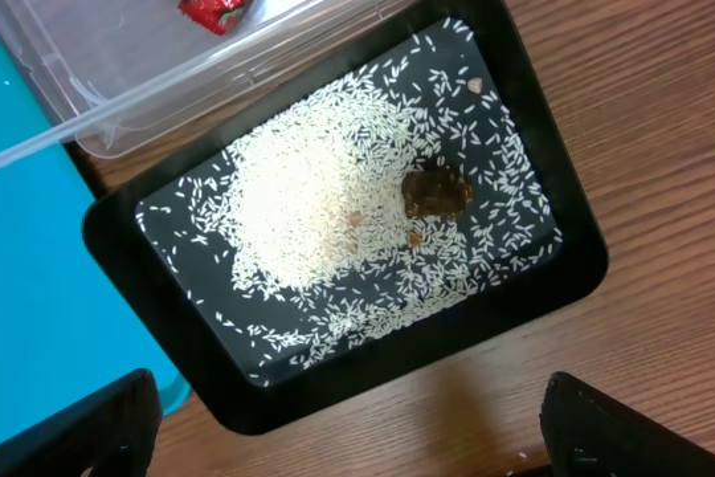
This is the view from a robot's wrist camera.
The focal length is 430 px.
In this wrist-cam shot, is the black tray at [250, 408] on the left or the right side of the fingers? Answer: left
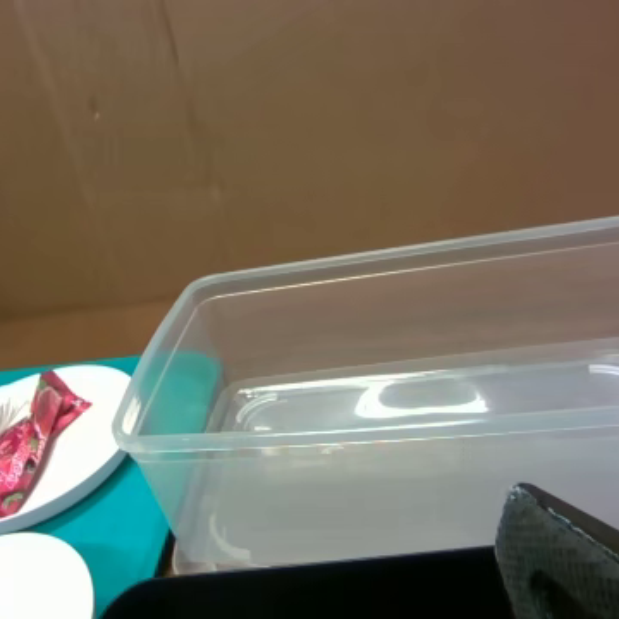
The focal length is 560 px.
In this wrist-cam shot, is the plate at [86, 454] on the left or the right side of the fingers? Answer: left
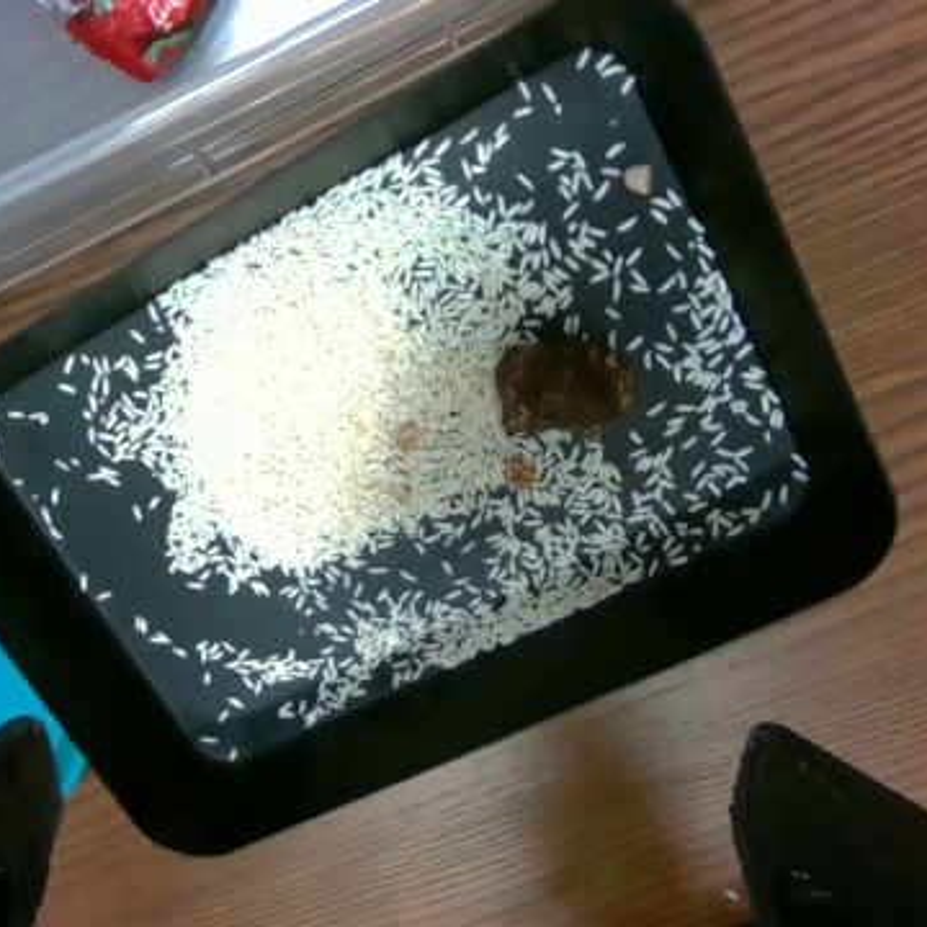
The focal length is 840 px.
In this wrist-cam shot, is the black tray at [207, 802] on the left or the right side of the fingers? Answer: left
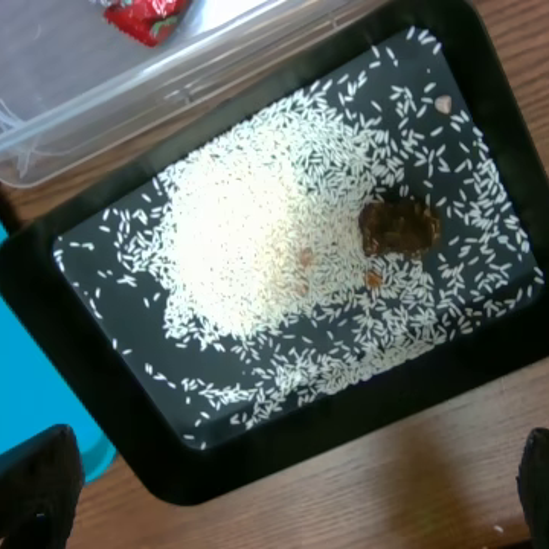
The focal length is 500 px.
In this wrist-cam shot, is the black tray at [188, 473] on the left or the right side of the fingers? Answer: left
